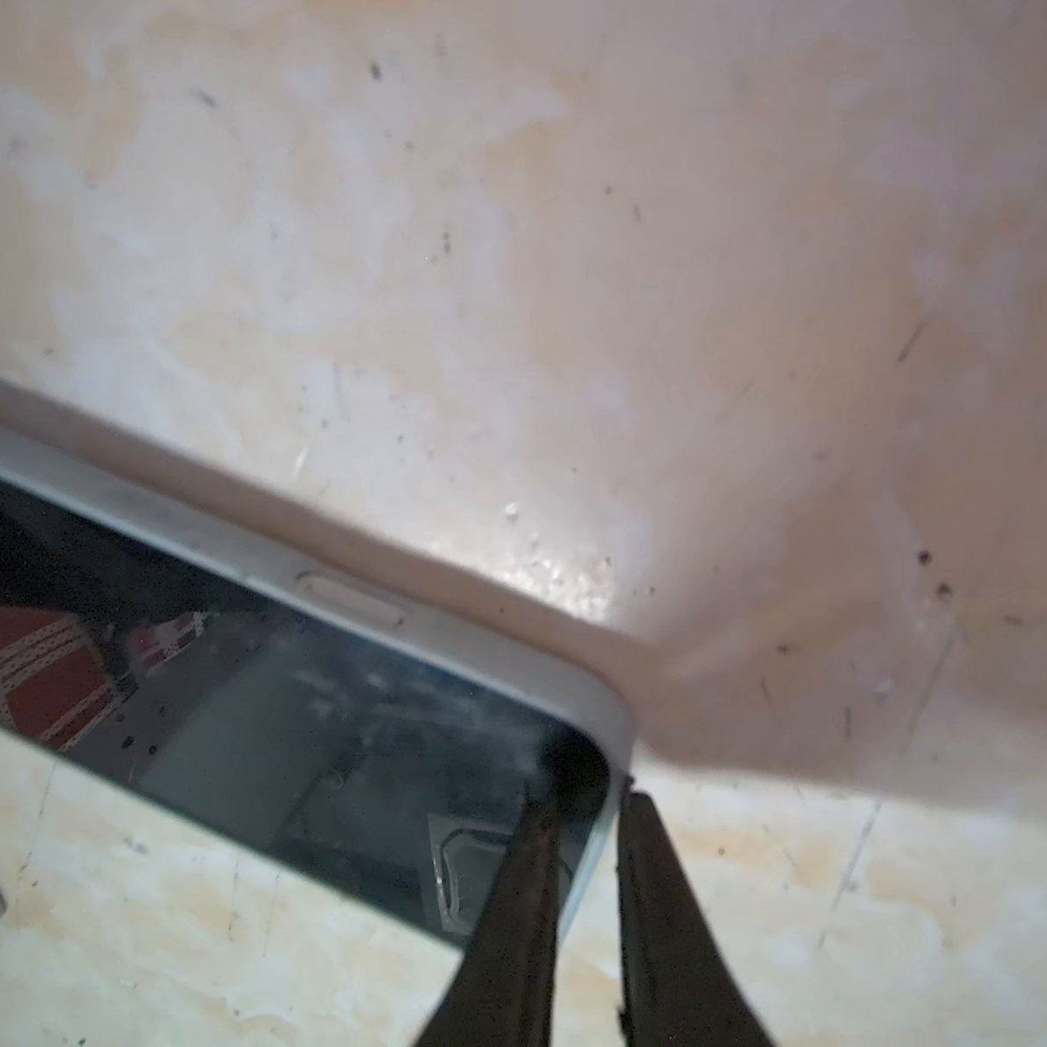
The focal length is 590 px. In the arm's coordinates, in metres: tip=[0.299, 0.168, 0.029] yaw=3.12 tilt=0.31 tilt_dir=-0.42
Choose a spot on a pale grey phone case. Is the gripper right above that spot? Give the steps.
Pale grey phone case: at (244, 557)
Spot straight below the gripper: (587, 821)
Offset right in the picture ≈ -0.061 m
Offset up in the picture ≈ 0.039 m
Picture right, in the arm's axes = (cos(yaw), sin(yaw)) = (cos(3.12), sin(3.12)) = (-1.000, 0.022)
Picture up, in the arm's axes = (-sin(yaw), cos(yaw)) = (-0.022, -1.000)
Move = offset right × picture right + offset up × picture up = -0.061 × (-1.000, 0.022) + 0.039 × (-0.022, -1.000) = (0.060, -0.040) m
Goal = tip + move = (0.299, 0.168) + (0.060, -0.040) = (0.359, 0.128) m
Distance to move = √(0.060² + (-0.040)²) = 0.072 m
Lined up (within 0.02 m)? 0.072 ≥ 0.02, so no
